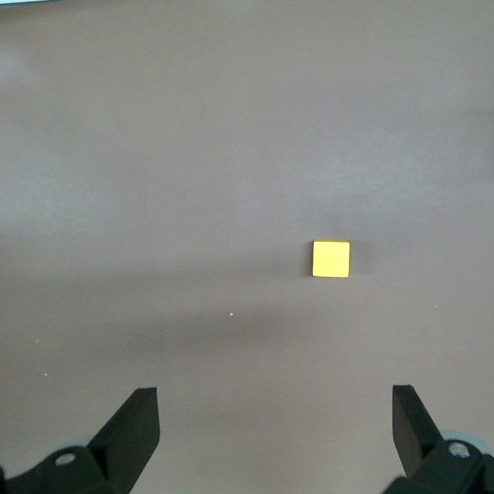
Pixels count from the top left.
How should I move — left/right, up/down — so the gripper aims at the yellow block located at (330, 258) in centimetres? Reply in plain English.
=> Needs 5.4 cm to the right and 0.1 cm up to point at the yellow block located at (330, 258).
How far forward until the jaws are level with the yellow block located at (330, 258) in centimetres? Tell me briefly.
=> 38.8 cm.
